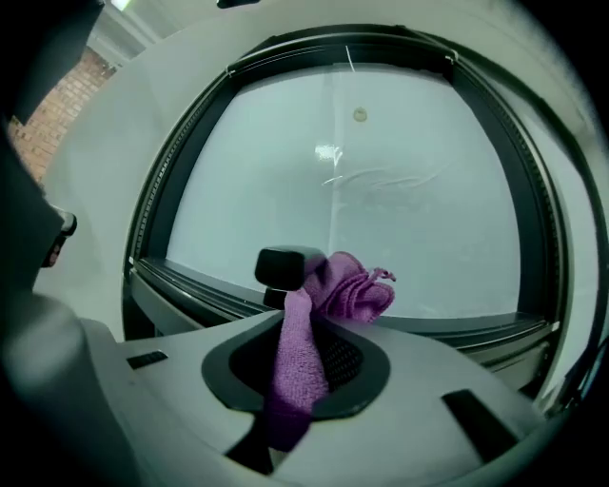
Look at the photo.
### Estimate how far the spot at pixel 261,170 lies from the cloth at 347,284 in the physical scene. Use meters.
0.254

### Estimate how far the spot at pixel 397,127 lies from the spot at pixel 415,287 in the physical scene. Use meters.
0.285

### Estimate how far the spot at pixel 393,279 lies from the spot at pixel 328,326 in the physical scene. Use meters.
0.135

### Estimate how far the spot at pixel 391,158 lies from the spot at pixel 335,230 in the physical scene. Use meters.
0.159

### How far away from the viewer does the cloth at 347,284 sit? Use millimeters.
107

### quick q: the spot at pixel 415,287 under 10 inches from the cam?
Yes

